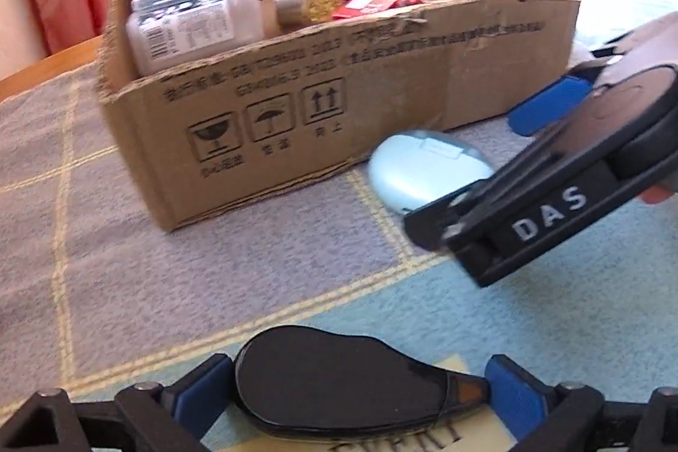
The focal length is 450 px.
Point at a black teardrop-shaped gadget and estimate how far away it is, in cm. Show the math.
Position in the image: (313, 383)
Opposite edges: (235, 379), (489, 390)
Size in the image = √((489 - 235)² + (390 - 379)²) = 254 px
True size ≈ 8.2 cm
Distance = focal length · true size / size in the image = 450 · 8.2 / 254 = 14.5 cm
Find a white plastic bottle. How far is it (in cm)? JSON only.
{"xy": [210, 13], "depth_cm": 23.2}
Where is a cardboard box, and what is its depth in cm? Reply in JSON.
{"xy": [214, 135], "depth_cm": 17.1}
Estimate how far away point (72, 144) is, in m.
0.243
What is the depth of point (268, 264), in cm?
18.8
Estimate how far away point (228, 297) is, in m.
0.178
